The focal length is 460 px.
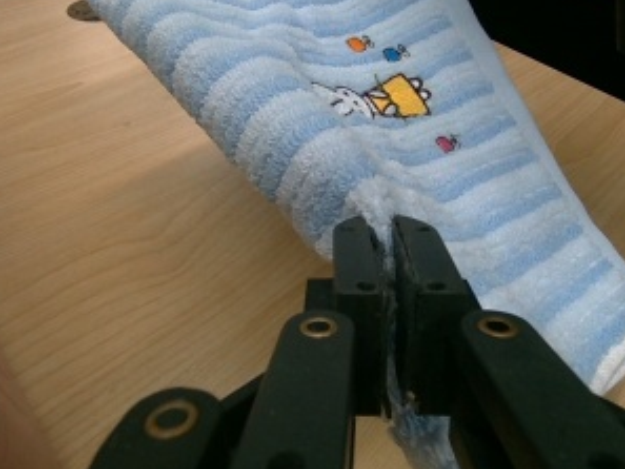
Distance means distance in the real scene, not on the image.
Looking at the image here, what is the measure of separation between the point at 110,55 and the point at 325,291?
0.345 metres

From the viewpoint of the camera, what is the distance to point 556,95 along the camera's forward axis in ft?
1.144

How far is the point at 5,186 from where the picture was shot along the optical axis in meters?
0.264

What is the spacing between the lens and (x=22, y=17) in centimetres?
38.9

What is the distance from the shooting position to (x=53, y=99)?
31.7 centimetres

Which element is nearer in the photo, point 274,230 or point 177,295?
point 177,295

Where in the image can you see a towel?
(384,93)

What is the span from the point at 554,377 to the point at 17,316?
0.227 meters

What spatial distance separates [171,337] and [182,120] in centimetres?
16.0

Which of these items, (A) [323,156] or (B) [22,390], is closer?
(A) [323,156]

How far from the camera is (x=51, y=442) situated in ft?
0.588

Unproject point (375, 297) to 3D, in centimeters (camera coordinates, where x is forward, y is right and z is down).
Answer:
(7.8, 1.1, 1.1)

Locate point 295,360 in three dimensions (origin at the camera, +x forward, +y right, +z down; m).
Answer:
(0.064, -0.002, 0.018)

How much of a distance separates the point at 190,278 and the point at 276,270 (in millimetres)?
42

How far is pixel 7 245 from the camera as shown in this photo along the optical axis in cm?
23.8

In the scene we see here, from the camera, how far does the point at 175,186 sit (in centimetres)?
26.9

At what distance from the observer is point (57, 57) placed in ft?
1.155

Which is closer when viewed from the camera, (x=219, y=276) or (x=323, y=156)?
(x=323, y=156)
